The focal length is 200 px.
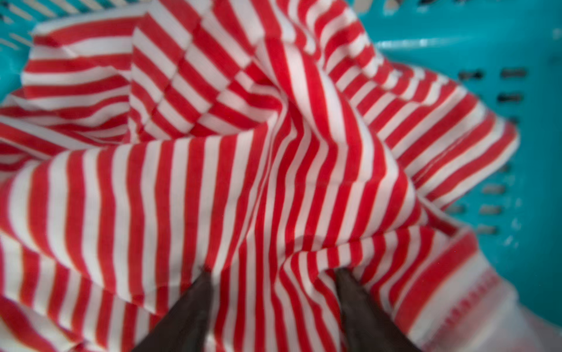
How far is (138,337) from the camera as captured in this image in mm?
91

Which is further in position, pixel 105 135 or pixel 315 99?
pixel 105 135

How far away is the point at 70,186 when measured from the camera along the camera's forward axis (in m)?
0.083

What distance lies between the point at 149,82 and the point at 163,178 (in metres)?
0.039

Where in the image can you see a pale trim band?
(486, 308)

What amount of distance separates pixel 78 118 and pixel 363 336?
14.8cm

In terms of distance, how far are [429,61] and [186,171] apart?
0.393 ft

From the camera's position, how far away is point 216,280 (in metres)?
0.091

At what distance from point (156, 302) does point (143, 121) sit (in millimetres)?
78

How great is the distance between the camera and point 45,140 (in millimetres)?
90

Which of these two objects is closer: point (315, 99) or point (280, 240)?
point (315, 99)

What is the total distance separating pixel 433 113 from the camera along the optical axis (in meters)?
0.092

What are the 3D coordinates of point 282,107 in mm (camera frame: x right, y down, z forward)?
(4, -25, 88)

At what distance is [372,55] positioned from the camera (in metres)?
0.085

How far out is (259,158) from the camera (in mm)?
87

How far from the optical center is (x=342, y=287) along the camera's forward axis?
3.14 inches

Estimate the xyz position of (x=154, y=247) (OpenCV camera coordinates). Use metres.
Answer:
(-0.053, 0.033, 0.088)
